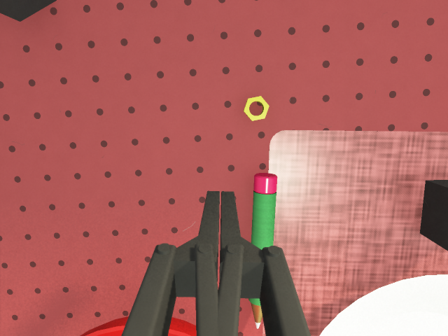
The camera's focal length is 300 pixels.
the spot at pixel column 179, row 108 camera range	0.226 m.
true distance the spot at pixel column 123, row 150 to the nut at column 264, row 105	0.112 m.
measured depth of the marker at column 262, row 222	0.222 m.
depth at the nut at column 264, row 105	0.216 m.
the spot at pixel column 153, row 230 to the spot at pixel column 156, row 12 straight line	0.163 m.
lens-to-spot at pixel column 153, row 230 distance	0.243 m.
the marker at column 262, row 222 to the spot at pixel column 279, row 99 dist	0.091 m.
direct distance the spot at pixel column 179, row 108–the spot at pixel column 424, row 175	0.193 m.
